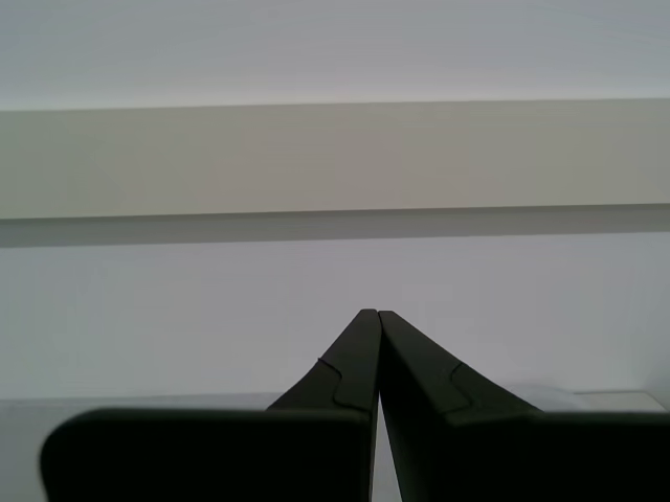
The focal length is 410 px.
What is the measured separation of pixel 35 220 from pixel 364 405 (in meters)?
0.569

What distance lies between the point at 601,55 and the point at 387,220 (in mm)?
280

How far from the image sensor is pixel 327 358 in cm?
7.5

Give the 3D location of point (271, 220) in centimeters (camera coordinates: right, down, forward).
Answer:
(-8.4, -4.0, 48.8)

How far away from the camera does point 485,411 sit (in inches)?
2.23

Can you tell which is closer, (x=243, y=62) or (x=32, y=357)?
(x=243, y=62)

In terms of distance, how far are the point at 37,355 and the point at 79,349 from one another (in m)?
0.060

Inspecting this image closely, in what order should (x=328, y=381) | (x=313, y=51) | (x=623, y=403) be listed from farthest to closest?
1. (x=623, y=403)
2. (x=313, y=51)
3. (x=328, y=381)

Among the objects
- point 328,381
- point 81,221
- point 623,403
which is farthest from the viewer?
point 623,403

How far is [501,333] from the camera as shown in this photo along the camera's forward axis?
543 mm

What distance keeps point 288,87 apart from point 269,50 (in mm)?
40

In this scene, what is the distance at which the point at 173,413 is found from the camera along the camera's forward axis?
0.035 metres

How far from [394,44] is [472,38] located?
8.0 cm

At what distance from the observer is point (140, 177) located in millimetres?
427

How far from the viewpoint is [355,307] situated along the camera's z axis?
0.530 meters

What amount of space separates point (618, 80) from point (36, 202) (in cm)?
63.7

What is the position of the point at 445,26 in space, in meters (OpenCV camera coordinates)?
(0.105, -0.229, 0.406)

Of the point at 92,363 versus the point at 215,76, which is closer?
the point at 215,76

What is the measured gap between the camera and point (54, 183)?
0.428 metres

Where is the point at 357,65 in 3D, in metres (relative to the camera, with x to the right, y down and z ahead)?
(0.017, -0.195, 0.417)

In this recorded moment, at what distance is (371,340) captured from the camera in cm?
8.4

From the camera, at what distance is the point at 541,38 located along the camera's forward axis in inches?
16.14
